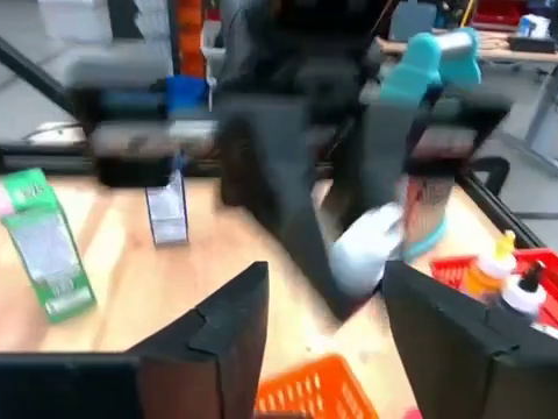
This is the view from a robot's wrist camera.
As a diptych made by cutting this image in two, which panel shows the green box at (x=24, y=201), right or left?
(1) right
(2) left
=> 2
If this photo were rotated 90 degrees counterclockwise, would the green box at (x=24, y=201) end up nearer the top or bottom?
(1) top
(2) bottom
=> 2
